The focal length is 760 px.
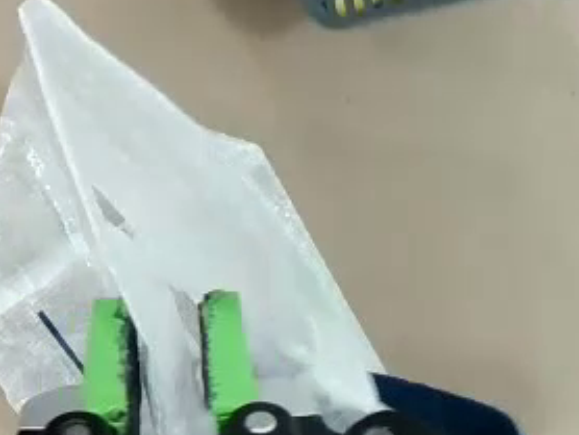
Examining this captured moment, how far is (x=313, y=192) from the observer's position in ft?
1.287

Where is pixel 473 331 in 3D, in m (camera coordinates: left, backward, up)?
(-0.114, -0.455, -0.071)

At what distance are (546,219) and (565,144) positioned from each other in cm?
5.3

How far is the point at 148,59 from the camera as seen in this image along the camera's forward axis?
0.344m

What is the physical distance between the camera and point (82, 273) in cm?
33.1

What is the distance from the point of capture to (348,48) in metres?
0.397

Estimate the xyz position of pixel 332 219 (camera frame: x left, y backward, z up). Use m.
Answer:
(-0.023, -0.399, -0.001)

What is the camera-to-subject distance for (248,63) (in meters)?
0.370

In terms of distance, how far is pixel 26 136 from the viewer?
30.8cm

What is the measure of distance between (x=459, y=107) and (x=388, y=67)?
5.6 centimetres

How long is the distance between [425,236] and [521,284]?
91 mm

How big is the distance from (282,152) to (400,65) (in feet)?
0.297

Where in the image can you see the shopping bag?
(169,219)

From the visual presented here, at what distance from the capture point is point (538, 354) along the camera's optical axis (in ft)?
1.603

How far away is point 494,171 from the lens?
1.493 ft
